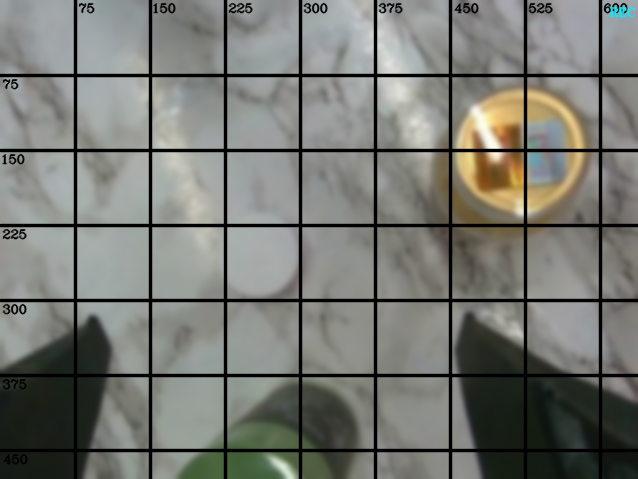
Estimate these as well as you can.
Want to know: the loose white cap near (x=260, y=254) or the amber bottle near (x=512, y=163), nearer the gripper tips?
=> amber bottle
